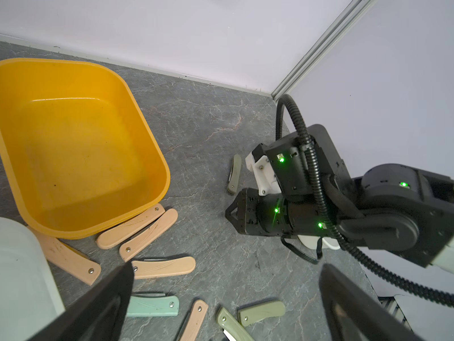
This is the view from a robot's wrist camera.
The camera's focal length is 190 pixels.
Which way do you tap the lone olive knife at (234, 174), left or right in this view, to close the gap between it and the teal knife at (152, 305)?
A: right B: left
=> B: left
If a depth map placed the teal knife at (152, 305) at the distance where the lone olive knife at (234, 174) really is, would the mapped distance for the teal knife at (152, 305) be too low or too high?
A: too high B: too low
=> A: too high
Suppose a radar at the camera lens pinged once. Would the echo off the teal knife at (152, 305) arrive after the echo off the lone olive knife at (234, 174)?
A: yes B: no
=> B: no
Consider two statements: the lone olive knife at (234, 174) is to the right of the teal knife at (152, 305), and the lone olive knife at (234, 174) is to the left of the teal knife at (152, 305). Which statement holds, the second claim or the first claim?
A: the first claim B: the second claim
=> A: the first claim
